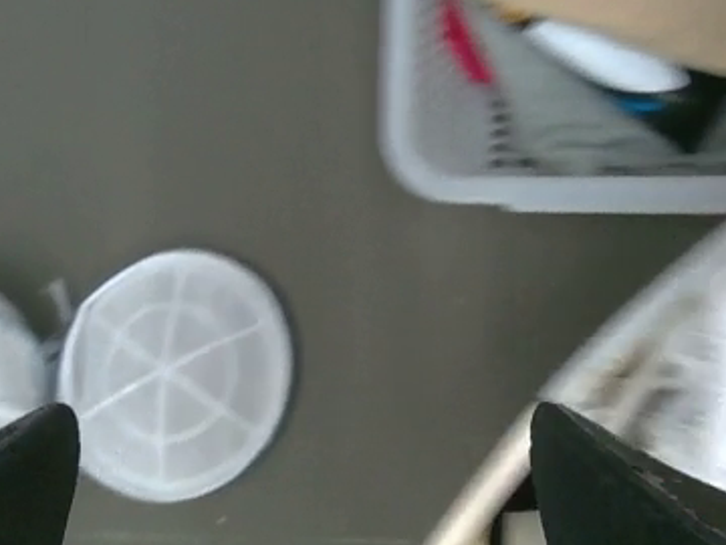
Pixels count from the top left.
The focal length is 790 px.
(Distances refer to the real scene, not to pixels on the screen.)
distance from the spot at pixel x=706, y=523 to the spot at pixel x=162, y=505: 461 mm.
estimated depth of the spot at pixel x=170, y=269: 517 mm.
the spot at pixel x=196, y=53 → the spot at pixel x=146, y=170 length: 89 mm.
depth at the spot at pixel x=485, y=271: 488 mm.
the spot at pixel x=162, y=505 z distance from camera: 502 mm.
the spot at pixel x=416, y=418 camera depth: 480 mm.
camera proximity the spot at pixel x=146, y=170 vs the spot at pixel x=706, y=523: The spot at pixel x=706, y=523.
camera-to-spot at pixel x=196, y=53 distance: 551 mm.
